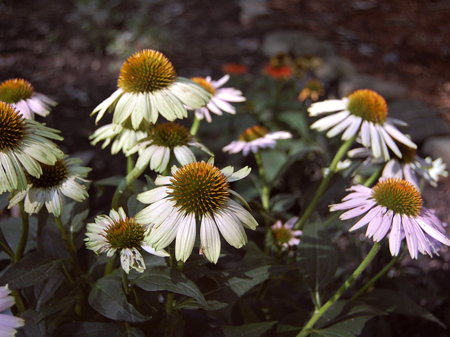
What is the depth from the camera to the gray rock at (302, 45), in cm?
140.7
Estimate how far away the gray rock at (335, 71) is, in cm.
127.5
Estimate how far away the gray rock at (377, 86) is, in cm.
118.8
